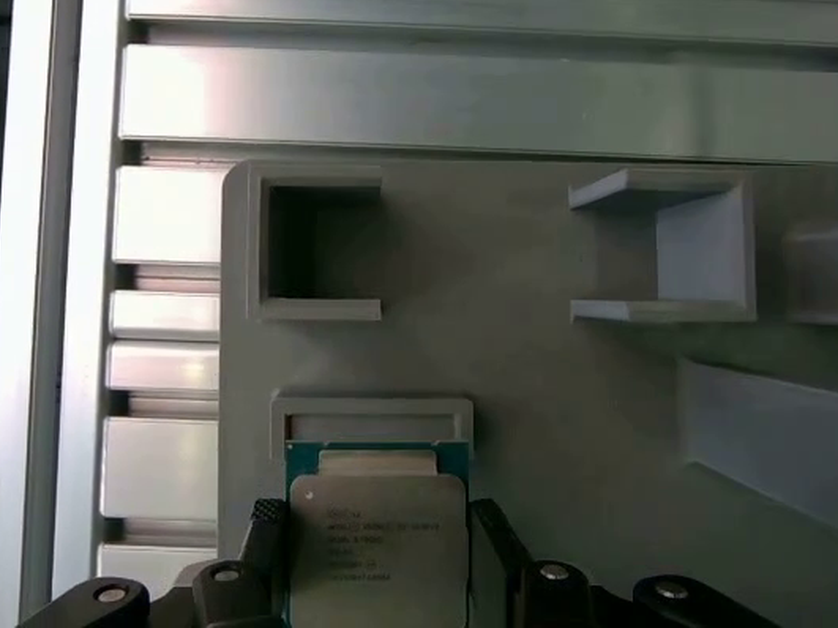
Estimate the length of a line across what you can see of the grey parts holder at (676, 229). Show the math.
Real span ≈ 3.8 cm
Edges: (660, 168), (663, 321)
Apparent span = √((663 - 660)² + (321 - 168)²) = 153 px
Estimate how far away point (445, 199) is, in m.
0.194
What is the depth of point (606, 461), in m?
0.190
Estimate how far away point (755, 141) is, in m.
0.200
